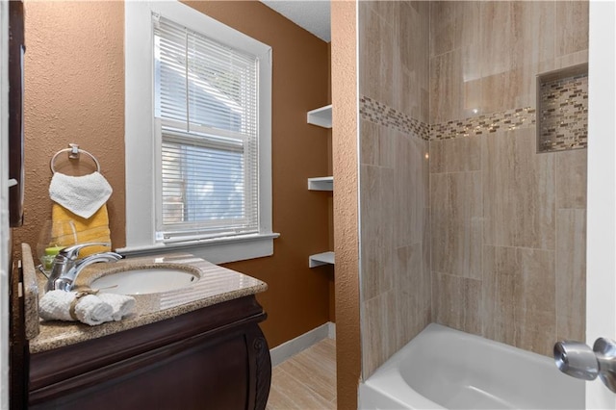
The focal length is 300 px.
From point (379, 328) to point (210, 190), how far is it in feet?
4.03

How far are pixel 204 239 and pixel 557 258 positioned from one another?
187cm

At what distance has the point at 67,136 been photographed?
4.37 ft

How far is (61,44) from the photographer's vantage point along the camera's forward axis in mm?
1308

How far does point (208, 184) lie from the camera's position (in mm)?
1842

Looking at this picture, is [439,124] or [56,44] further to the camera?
[439,124]

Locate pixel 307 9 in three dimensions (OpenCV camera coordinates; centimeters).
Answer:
(0, -136, 210)

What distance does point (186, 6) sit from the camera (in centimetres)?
169

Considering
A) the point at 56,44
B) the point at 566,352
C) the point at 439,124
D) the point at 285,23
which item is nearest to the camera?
the point at 566,352

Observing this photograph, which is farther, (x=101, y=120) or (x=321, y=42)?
(x=321, y=42)

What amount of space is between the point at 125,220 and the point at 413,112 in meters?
1.64

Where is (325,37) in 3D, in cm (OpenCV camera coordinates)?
(14, -137, 246)

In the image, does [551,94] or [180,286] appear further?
[551,94]

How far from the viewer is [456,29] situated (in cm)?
179

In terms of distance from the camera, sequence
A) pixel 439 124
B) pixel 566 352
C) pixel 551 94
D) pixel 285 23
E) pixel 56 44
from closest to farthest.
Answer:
pixel 566 352
pixel 56 44
pixel 551 94
pixel 439 124
pixel 285 23

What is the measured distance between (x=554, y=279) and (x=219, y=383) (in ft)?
5.29

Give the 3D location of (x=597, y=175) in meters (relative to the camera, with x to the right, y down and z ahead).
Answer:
(0.43, -0.04, 0.45)

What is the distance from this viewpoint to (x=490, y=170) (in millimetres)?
1687

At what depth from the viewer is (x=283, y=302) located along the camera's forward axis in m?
2.21

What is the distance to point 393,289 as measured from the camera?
1.52 m

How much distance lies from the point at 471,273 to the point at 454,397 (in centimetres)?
67

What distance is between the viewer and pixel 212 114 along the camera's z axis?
72.8 inches

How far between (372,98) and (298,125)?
1.00m
